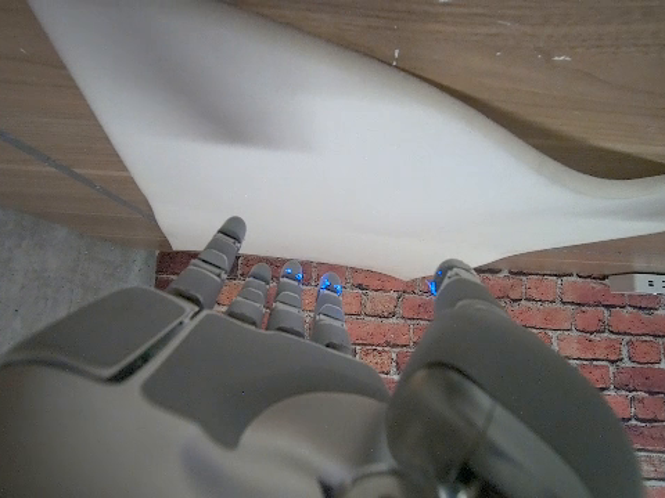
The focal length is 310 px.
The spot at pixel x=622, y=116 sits 21 centimeters from the camera.
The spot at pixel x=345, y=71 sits 17 centimeters from the camera.
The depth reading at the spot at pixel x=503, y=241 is 48 centimeters.
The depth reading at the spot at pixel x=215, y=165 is 27 centimeters.
